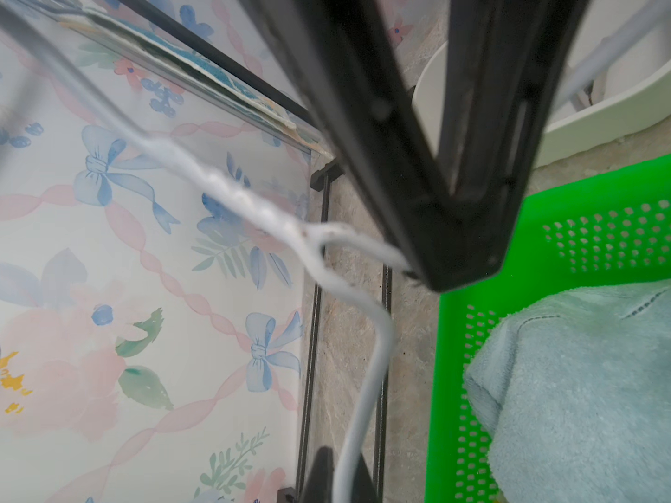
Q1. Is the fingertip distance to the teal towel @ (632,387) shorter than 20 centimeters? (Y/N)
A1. Y

